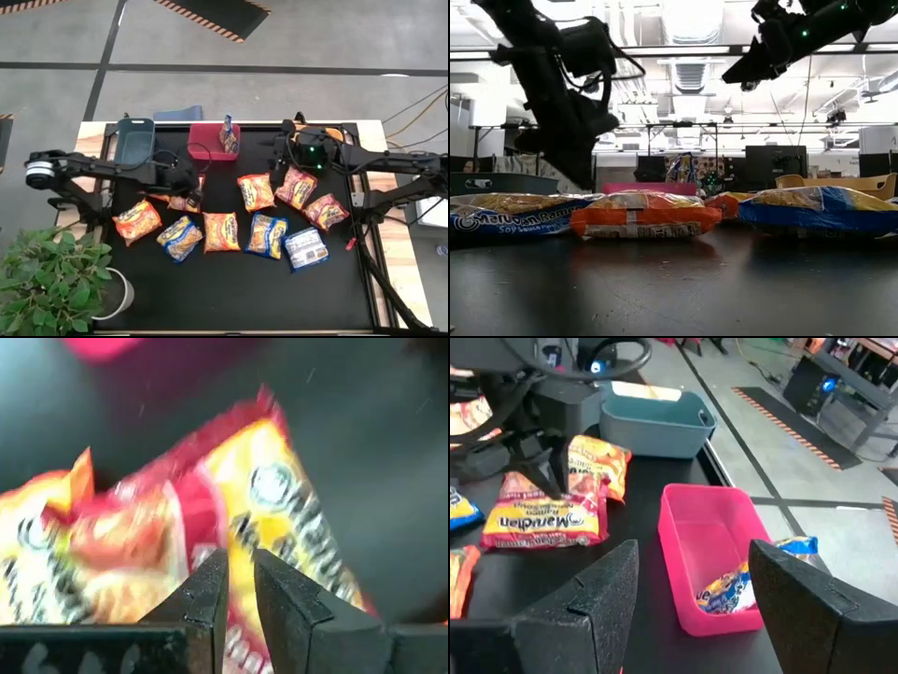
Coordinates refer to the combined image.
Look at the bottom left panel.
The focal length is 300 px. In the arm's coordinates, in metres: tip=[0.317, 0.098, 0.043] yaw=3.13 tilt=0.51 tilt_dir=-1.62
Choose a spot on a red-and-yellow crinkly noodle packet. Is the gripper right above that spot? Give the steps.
Red-and-yellow crinkly noodle packet: pixel (288, 524)
Going straight down, the gripper lands at: (240, 560)
Error right in the image: about 0.019 m
Error up in the image: about 0.013 m
Image right, in the arm's axes = (cos(yaw), sin(yaw)) = (cos(3.13), sin(3.13)) = (-1.000, 0.012)
Image up, in the arm's axes = (-sin(yaw), cos(yaw)) = (-0.012, -1.000)
Move = error right * image right + error up * image up = 0.019 * (-1.000, 0.012) + 0.013 * (-0.012, -1.000) = (-0.019, -0.013) m
Target = tip + move = (0.317, 0.098) + (-0.019, -0.013) = (0.298, 0.085) m
Distance to move = sqrt((-0.019)^2 + (-0.013)^2) = 0.023 m
Lined up (within 0.02 m)? 0.023 >= 0.02, so no
